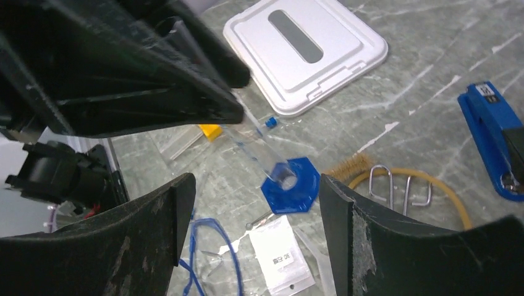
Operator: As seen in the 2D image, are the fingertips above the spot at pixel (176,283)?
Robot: Yes.
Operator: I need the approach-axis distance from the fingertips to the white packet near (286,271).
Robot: 1.8 centimetres.
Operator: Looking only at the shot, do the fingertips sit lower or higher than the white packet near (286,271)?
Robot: Higher.
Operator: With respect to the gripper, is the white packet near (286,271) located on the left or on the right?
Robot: Right.
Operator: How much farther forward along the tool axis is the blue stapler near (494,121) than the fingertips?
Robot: 14.2 centimetres.
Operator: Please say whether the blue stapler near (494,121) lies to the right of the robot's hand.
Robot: Yes.
